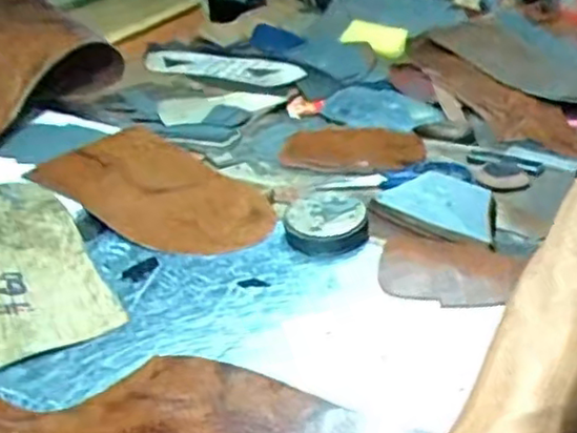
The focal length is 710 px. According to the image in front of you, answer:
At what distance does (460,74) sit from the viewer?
1016mm

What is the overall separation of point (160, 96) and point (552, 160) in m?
0.542

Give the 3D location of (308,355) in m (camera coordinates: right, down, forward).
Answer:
(0.015, 0.103, 0.532)

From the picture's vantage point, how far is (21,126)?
0.877 meters

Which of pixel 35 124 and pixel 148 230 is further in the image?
pixel 35 124

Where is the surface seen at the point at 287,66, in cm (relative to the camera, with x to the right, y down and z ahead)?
(-0.2, -22.5, 107.4)

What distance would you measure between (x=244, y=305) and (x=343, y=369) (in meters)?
0.112

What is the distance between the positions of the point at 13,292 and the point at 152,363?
15.9 centimetres

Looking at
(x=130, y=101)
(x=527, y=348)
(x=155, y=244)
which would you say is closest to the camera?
(x=527, y=348)

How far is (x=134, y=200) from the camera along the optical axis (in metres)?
0.728

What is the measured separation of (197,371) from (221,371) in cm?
1.8

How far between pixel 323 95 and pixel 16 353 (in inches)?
24.81

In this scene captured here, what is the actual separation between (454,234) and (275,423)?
0.277m

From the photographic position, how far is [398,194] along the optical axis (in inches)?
28.67

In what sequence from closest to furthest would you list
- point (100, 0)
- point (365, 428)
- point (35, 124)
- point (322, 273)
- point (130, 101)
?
point (365, 428) → point (322, 273) → point (35, 124) → point (130, 101) → point (100, 0)

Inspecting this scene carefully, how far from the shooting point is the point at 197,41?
122.3cm

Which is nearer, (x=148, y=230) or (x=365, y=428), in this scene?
(x=365, y=428)

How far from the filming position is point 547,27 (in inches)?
42.75

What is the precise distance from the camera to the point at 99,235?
69.1 cm

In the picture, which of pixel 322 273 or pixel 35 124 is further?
pixel 35 124

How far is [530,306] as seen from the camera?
0.333 metres

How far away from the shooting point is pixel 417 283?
59.4 cm

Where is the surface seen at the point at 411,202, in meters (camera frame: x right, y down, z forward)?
(0.122, -0.014, 0.717)
